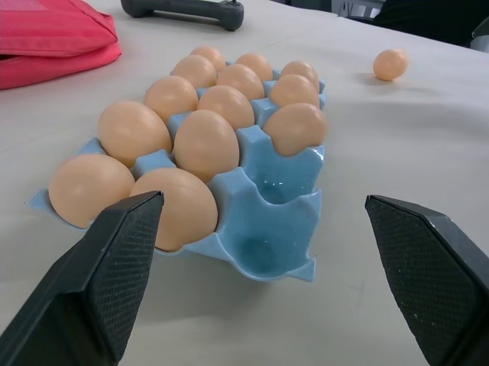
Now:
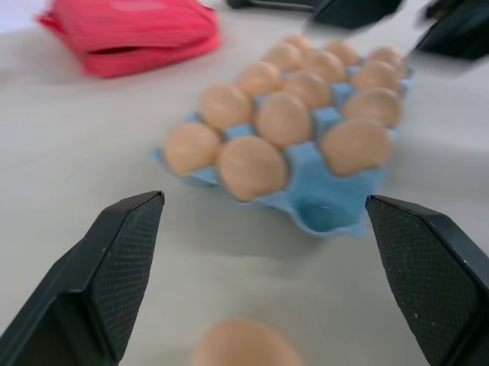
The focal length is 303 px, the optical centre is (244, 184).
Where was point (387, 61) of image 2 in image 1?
[302, 74]
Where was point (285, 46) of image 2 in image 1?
[196, 58]
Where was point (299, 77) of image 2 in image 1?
[218, 93]
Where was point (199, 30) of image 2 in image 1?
[94, 38]
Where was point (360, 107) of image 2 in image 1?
[286, 124]
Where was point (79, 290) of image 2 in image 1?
on the gripper
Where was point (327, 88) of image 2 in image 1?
[249, 104]
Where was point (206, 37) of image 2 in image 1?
[102, 47]
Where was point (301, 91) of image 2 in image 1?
[222, 109]
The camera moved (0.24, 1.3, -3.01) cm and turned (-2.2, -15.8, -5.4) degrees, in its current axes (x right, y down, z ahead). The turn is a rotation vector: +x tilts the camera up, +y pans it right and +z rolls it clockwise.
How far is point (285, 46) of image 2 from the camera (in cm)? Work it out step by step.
Match in image 1: (196, 58)
Lens distortion: small
Corrected for the turn = (196, 58) rotated by (2.2, 15.8, 5.4) degrees = (293, 44)
Parallax in x = 293 - 285 = 8 px, too small to triangulate
Depth by eye ≈ 26.8 cm
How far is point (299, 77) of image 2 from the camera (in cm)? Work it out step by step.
Match in image 1: (218, 93)
Lens distortion: small
Corrected for the turn = (218, 93) rotated by (2.2, 15.8, 5.4) degrees = (312, 80)
Parallax in x = 312 - 299 = 13 px
Pixels from centre = 312 - 244 = 68 px
Depth = (focal length * move right - pixels from centre * move ahead) / parallax = (303 * 0.24 - 68 * (-3.01)) / 13 = (72.72 - (-204.68)) / 13 = 277.4 / 13 = 21.3 cm
